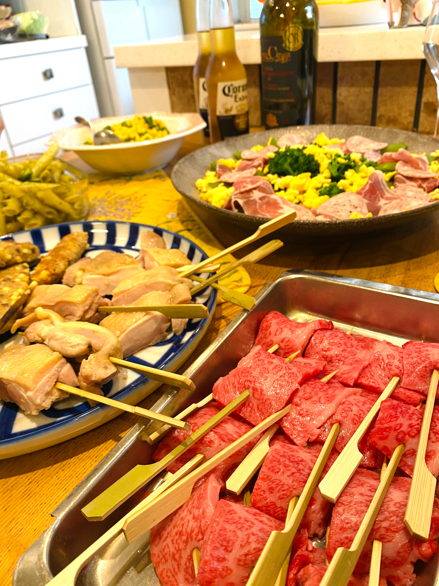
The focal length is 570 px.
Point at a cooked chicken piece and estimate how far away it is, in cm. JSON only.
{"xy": [64, 303], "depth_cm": 39.4}
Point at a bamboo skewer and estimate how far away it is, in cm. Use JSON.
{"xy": [188, 484], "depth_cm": 28.6}
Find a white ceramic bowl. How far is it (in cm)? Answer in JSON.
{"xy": [129, 150], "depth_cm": 65.3}
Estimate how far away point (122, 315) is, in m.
0.381
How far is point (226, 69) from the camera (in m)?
0.673
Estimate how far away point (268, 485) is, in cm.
29.1
